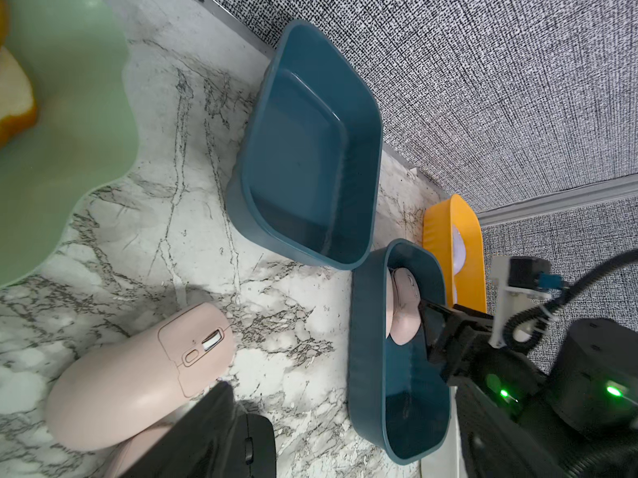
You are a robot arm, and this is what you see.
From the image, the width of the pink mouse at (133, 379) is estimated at 5 cm.
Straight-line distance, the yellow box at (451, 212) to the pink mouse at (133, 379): 47 cm.
